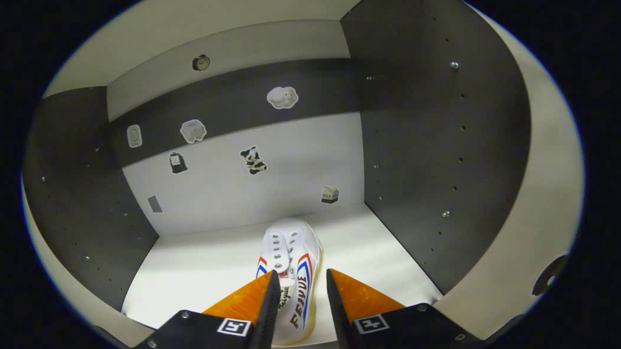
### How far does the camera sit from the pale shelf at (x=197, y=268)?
26.1 cm

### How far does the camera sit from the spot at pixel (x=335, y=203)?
40.1 cm

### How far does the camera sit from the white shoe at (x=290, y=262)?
22.9 cm

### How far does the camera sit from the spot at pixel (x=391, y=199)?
29.0 cm

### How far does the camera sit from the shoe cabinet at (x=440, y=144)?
15.8 cm

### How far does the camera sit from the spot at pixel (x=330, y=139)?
34.2 cm

